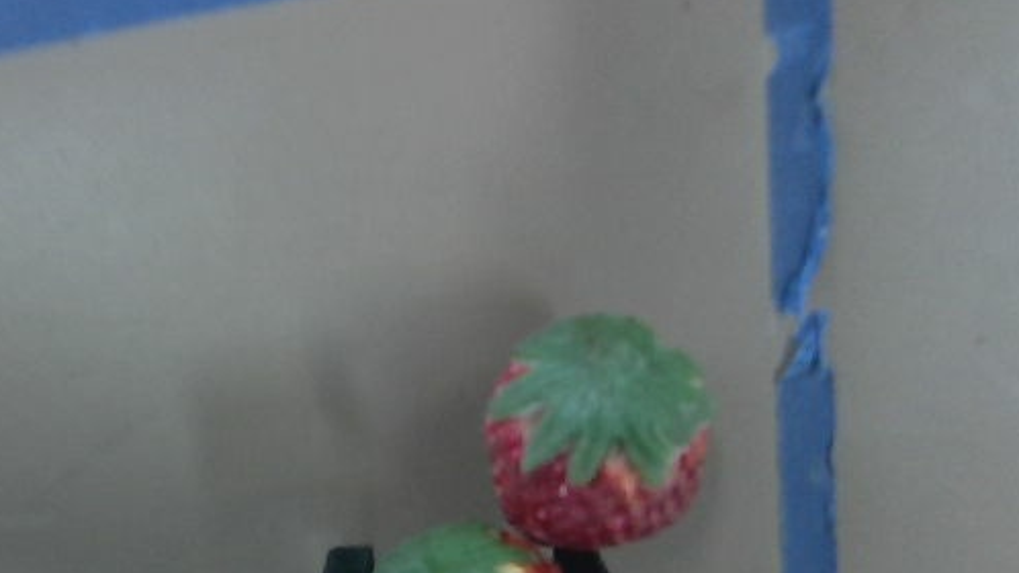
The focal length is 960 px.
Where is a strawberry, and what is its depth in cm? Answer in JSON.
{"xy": [598, 412], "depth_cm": 12.2}
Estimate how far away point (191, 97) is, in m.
0.133
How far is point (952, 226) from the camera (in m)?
0.148
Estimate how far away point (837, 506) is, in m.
0.162
